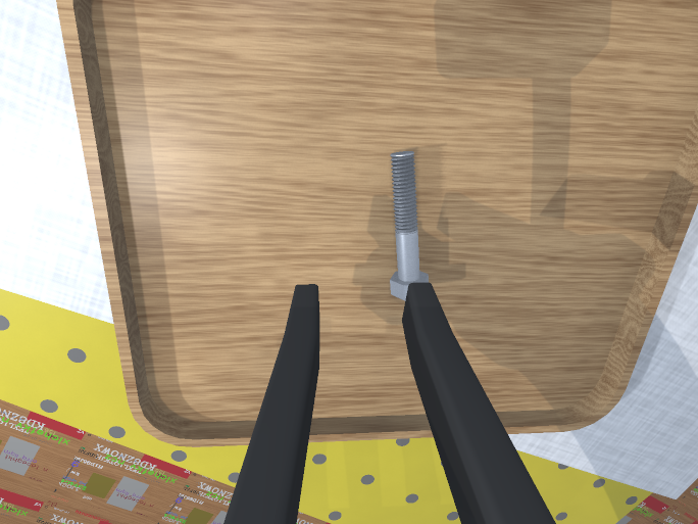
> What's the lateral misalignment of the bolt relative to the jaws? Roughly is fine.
3 cm to the right
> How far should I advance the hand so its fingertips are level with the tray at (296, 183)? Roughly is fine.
roughly 9 cm
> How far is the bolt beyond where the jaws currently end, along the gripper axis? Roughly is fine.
roughly 7 cm
